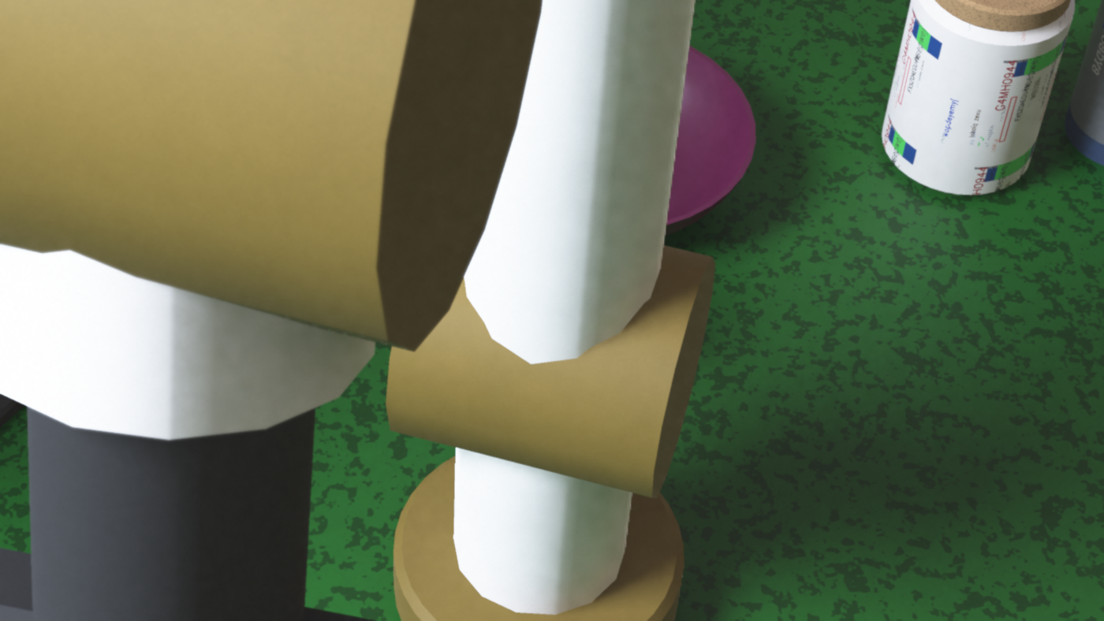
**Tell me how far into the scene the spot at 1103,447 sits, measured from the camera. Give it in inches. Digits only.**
43.1

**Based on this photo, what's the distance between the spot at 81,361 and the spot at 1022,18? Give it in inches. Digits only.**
32.8

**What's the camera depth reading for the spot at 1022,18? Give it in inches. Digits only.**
44.1

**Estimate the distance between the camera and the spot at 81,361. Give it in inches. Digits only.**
14.9

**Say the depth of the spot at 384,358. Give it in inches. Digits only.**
43.8

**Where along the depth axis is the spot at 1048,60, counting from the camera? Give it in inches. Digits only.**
45.3

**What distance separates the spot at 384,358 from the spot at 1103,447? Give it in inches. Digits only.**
15.1

